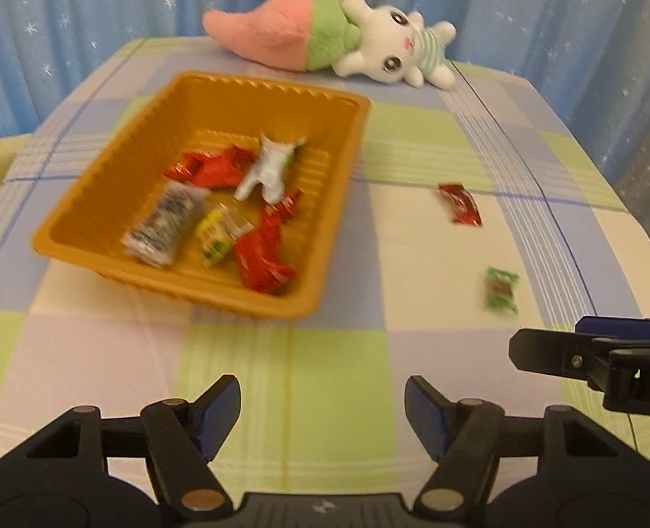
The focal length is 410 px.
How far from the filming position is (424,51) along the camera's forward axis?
0.548 metres

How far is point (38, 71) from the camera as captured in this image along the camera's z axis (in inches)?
27.37

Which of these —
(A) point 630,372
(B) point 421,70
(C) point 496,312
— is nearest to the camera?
(A) point 630,372

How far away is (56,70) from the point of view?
27.99 inches

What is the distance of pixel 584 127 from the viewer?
855 millimetres

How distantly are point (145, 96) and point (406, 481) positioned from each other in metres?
0.545

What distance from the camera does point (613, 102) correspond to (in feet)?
2.459

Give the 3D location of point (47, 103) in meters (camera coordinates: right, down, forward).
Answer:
(-0.669, -0.398, 0.767)

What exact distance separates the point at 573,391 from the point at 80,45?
1034 mm

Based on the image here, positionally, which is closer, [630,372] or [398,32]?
[630,372]

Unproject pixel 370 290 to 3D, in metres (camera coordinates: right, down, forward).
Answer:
(0.036, 0.021, 0.326)

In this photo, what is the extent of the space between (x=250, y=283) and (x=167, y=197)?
12.0 cm

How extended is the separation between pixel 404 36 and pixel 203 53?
12.90 inches

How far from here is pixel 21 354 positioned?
0.819 feet

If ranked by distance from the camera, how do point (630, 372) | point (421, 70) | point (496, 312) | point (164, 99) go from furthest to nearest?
point (421, 70) → point (164, 99) → point (496, 312) → point (630, 372)

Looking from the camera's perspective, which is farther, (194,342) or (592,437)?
(194,342)

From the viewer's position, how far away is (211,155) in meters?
0.381

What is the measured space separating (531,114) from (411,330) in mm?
496

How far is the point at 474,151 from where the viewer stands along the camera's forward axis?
0.477 metres

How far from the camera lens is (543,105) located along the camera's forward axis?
2.037ft

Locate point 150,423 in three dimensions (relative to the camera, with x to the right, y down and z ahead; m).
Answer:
(-0.041, 0.037, 0.084)

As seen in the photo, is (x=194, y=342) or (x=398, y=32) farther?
(x=398, y=32)

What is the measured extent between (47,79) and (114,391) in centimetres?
85.9
